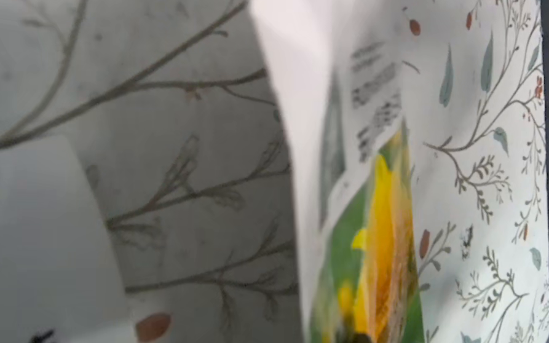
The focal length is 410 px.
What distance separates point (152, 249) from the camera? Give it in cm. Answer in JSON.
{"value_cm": 9.6}
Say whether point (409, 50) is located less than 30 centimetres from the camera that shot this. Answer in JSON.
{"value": true}
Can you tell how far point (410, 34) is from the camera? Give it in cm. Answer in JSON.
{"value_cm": 15.1}
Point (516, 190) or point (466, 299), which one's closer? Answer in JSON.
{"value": "point (466, 299)"}
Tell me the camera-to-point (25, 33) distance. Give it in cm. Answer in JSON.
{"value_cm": 7.5}
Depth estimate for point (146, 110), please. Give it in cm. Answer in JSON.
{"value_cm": 9.0}
